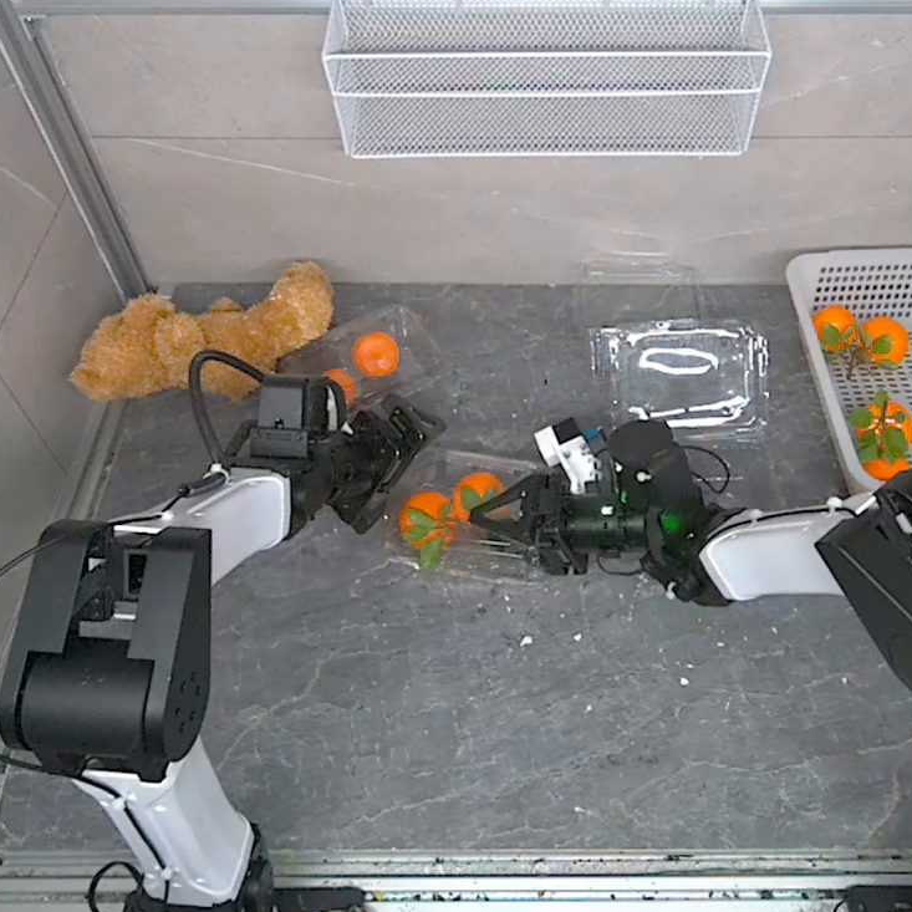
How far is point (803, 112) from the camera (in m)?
1.058
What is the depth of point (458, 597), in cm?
94.9
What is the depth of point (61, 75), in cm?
101.2
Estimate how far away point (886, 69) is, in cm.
101.6
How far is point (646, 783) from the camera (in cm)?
83.5
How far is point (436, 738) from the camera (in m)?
0.859
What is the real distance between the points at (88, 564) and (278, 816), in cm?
42.8
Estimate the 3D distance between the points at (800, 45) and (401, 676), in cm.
78.7
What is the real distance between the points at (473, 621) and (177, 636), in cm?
47.3
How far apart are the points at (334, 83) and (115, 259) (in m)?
0.479
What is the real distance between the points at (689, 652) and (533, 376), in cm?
39.3
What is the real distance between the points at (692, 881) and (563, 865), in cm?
11.3
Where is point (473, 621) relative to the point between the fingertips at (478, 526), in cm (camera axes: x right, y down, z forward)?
-0.7, 10.2, 2.5
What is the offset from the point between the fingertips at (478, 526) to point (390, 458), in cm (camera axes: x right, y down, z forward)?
-8.2, -7.3, -4.2
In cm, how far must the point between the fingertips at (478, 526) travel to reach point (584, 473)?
11.9
